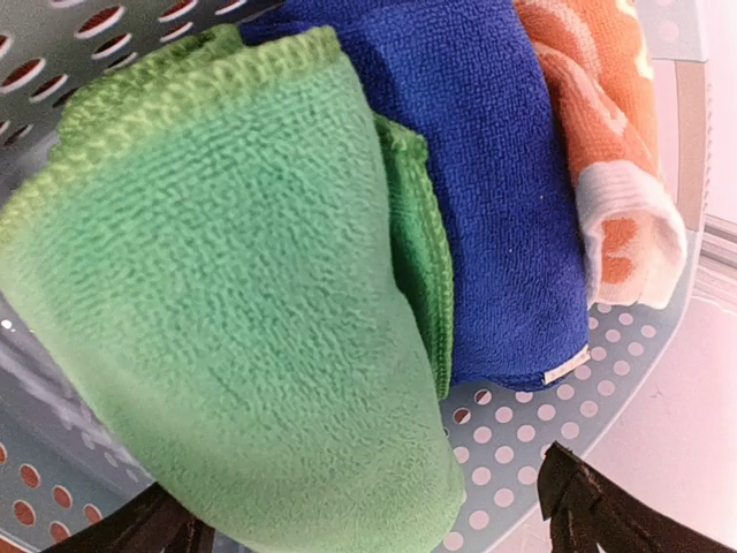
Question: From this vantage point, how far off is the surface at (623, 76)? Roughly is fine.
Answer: 0.09 metres

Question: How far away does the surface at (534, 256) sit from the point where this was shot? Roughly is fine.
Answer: 0.10 metres

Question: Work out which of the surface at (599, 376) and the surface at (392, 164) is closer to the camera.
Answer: the surface at (392, 164)

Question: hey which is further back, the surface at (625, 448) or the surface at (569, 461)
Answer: the surface at (625, 448)

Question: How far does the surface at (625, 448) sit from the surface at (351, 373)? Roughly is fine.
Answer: 0.25 metres

